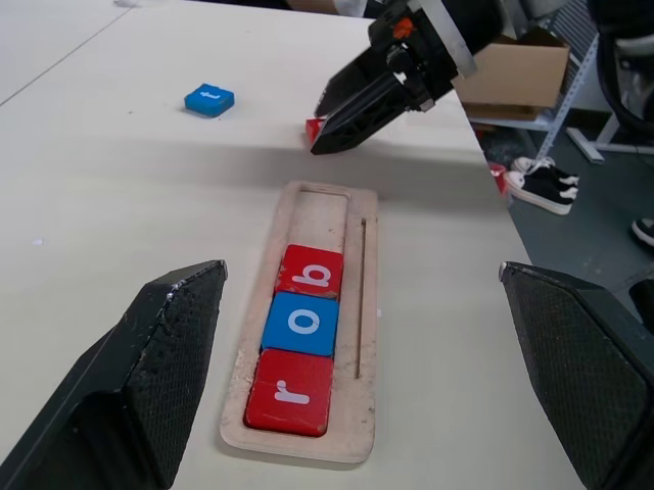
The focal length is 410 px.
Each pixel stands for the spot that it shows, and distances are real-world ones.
The distance separating point (216, 121) and point (382, 204) is roughly 158mm.
As the crow flies, point (445, 134) to point (559, 355) is 300mm.
The camera is separated from point (559, 355) by 79mm.
In camera coordinates, point (382, 204) has a depth of 267mm.
The z-distance from the camera to point (445, 134) is 348mm.
Of point (427, 26) and point (364, 438), the more remote from the camera is point (427, 26).
Depth-wise, point (216, 121) exceeds point (265, 224) by 83mm.
